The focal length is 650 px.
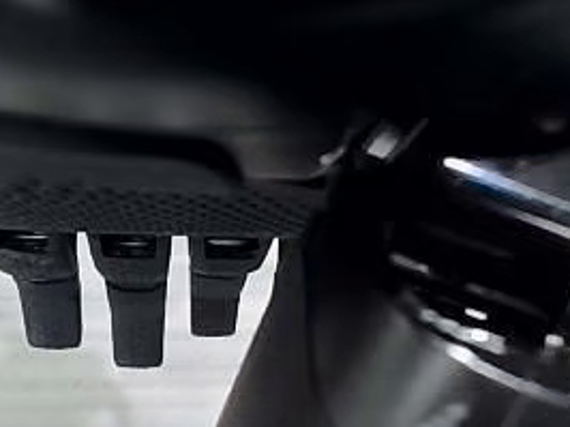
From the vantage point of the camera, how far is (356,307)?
0.081m

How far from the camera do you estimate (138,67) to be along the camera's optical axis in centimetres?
6.5

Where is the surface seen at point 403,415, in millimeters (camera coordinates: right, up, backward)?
(14, -24, -74)

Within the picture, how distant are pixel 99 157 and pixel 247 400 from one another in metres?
0.043

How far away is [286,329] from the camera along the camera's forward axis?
3.54 inches

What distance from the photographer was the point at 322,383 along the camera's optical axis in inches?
3.21

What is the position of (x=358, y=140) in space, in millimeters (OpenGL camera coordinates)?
(8, 8, -78)

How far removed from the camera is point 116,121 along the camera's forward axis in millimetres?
69

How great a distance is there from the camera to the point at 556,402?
2.74 inches

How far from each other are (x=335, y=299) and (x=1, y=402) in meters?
0.537

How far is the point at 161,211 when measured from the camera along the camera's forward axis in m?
0.087

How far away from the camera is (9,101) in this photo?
2.61 inches

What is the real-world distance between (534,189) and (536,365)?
0.021 m

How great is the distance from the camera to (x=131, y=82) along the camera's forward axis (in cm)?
6.6

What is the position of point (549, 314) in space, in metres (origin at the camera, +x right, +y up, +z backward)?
(0.032, -0.012, -0.080)

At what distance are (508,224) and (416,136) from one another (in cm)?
1.6

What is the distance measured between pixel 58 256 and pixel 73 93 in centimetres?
6.6
